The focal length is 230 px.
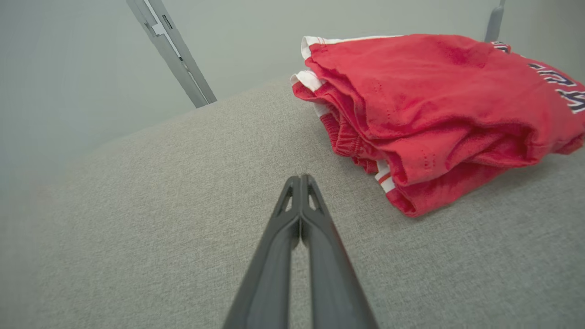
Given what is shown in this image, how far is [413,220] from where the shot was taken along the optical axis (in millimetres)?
153

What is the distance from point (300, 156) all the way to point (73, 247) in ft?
0.835

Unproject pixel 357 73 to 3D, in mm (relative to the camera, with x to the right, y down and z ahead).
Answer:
(44, -61, 150)

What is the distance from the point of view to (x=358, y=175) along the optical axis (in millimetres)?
189

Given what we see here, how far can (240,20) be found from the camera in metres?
0.608

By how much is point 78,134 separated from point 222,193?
0.820 meters

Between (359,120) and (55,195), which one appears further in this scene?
(55,195)

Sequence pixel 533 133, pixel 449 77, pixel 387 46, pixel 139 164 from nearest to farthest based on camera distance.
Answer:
pixel 533 133, pixel 449 77, pixel 387 46, pixel 139 164

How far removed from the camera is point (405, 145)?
0.416 ft

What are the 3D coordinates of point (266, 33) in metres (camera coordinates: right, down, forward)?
(-0.070, -0.373, 0.638)

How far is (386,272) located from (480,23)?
962 millimetres

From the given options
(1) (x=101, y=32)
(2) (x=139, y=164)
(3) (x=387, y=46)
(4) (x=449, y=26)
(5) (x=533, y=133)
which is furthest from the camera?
(4) (x=449, y=26)

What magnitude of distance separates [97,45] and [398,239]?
81.5 cm

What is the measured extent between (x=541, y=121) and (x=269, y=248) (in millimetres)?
158

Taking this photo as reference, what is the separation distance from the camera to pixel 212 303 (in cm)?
15.3

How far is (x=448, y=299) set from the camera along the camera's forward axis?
0.397 ft

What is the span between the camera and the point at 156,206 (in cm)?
23.0

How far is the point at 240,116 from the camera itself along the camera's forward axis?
31.9 cm

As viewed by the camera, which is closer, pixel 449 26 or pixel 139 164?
pixel 139 164

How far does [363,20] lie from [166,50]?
0.572 metres

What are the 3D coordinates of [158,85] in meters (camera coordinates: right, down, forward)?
(-0.398, -0.237, 0.668)

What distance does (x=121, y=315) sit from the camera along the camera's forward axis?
162mm
